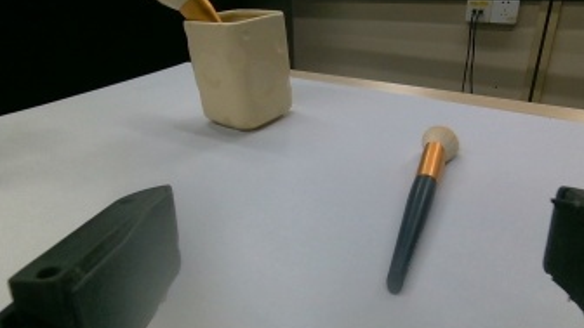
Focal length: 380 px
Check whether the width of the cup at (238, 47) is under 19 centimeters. Yes.
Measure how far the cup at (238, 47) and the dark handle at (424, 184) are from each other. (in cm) 21.3
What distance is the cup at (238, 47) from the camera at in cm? 34.8
